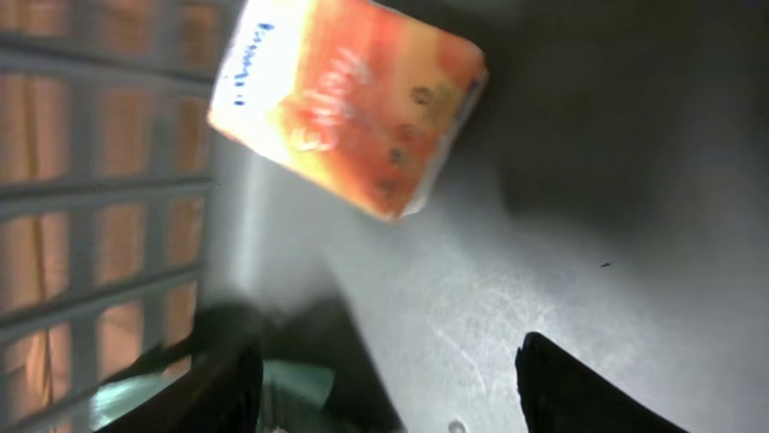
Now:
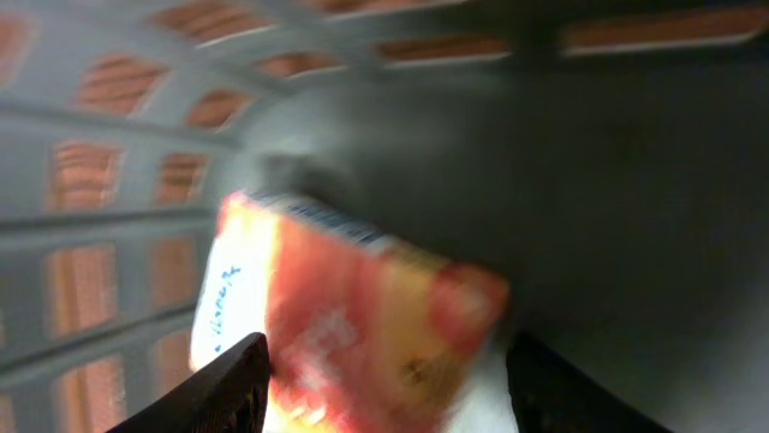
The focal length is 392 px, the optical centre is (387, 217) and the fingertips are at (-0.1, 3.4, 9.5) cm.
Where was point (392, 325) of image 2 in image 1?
[407, 64]
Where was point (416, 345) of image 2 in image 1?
[425, 79]
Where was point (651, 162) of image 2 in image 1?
out of view
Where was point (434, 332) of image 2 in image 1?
[440, 69]
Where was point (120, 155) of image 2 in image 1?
out of view
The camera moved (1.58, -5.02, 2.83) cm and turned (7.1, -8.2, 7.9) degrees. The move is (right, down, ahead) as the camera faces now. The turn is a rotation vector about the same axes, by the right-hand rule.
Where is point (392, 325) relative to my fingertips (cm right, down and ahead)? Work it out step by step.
In image 1: (407, 64)
Lens distortion: small
With the camera's turn undone = (407, 64) rotated by (-7.1, 8.2, -7.9) degrees = (444, 111)
Disparity in y = 111 - 325 = -214 px
Pixels from centre = 111 - 217 = -106 px
Depth = (focal length · move down - pixels from centre · move ahead) / disparity = (392 · (-5.02) - (-106) · 2.83) / (-214) = (-1967.84 - (-299.98)) / (-214) = -1667.86 / (-214) = 7.8 cm
Right of the camera = (x - centre x) · depth / focal length = (392 - 387) · 7.8 / 392 = 0.1 cm
Down from the camera = (y - centre y) · depth / focal length = (325 - 217) · 7.8 / 392 = 2.1 cm
From the fingertips = (right, down, depth) - fingertips = (0.1, 2.1, 7.8) - (-0.1, 3.4, 9.5) = (0.2, -1.3, -1.7) cm
Between the fingers? no
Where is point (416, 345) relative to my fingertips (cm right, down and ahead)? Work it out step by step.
In image 1: (425, 79)
Lens distortion: small
With the camera's turn undone = (425, 79) rotated by (-7.1, 8.2, -7.9) degrees = (464, 122)
Disparity in y = 122 - 345 = -223 px
Pixels from centre = 122 - 217 = -95 px
Depth = (focal length · move down - pixels from centre · move ahead) / disparity = (392 · (-5.02) - (-95) · 2.83) / (-223) = (-1967.84 - (-268.85)) / (-223) = -1698.99 / (-223) = 7.6 cm
Right of the camera = (x - centre x) · depth / focal length = (416 - 387) · 7.6 / 392 = 0.6 cm
Down from the camera = (y - centre y) · depth / focal length = (345 - 217) · 7.6 / 392 = 2.5 cm
From the fingertips = (right, down, depth) - fingertips = (0.6, 2.5, 7.6) - (-0.1, 3.4, 9.5) = (0.7, -0.9, -1.9) cm
Between the fingers? maybe
